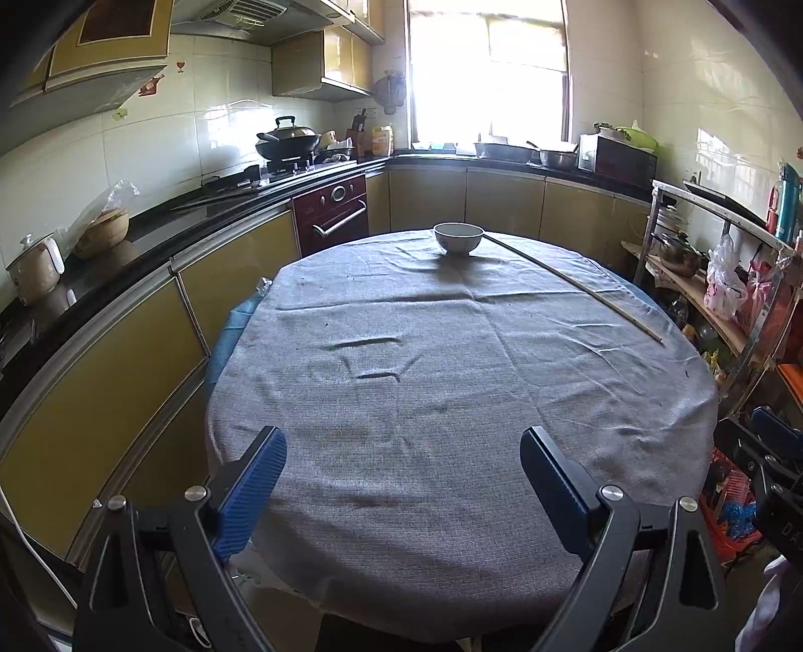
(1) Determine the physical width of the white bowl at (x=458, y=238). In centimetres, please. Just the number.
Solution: 10
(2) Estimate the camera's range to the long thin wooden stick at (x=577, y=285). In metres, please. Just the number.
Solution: 0.57
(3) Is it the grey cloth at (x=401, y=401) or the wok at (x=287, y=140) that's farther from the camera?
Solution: wok
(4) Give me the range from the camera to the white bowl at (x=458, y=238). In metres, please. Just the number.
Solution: 0.64
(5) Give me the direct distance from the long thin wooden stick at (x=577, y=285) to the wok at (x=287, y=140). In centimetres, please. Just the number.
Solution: 117
